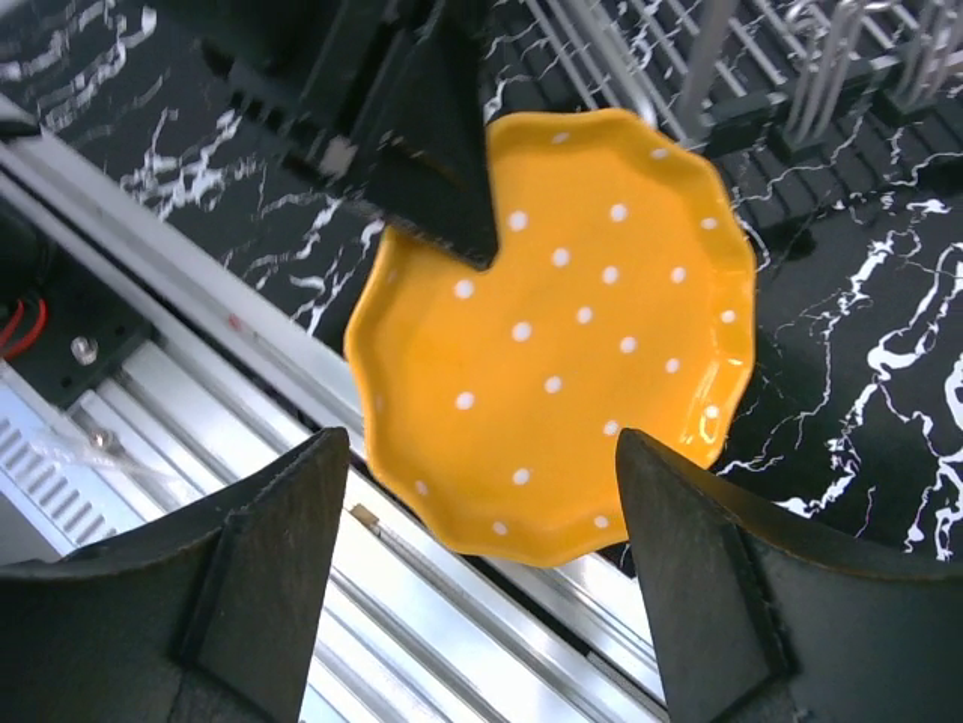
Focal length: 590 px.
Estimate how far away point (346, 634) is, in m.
0.284
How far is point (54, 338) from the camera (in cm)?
34.5
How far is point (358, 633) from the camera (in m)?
0.284
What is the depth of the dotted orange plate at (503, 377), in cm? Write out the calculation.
True size ≈ 18.9 cm
Opposite edges: (401, 497), (717, 176)
Size in the image = √((717 - 401)² + (497 - 176)²) = 450 px
Depth = focal length · true size / size in the image = 590 · 18.9 / 450 = 24.8 cm
